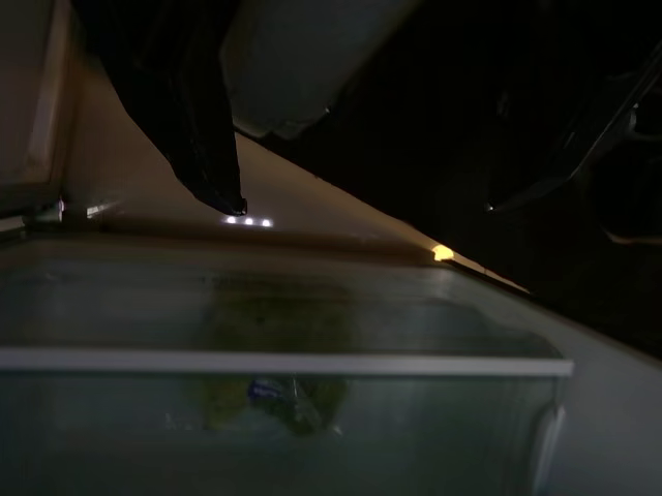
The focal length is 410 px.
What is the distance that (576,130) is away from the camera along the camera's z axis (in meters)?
0.077

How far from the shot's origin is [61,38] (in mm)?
396

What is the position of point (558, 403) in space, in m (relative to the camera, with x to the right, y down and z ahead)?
(0.183, 0.116, 0.329)

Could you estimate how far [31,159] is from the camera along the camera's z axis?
16.08 inches

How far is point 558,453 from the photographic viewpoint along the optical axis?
0.323m

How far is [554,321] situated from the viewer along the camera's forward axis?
13.06 inches

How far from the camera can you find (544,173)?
0.090 metres

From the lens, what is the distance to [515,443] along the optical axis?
0.350m

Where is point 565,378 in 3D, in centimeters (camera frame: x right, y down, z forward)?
(18.4, 9.4, 32.0)

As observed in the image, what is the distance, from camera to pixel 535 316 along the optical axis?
13.94 inches

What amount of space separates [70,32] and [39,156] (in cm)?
12.8

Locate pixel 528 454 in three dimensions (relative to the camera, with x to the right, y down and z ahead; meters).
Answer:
(0.168, 0.167, 0.349)

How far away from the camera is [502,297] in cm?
41.2
